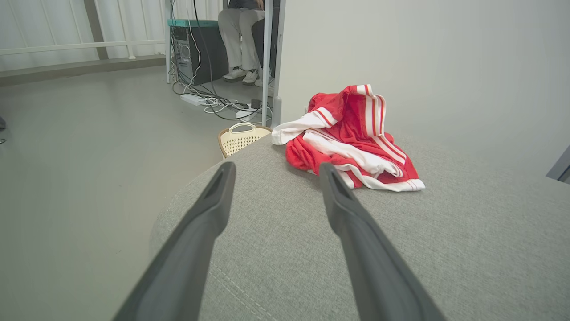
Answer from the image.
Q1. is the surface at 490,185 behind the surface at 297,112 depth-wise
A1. no

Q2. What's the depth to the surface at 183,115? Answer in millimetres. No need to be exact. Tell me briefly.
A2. Close to 1489 mm.

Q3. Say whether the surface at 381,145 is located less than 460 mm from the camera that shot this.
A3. yes

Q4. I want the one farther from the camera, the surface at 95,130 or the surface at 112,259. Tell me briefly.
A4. I think the surface at 95,130.

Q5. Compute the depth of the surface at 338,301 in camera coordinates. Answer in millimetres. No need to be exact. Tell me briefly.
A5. Close to 193 mm.

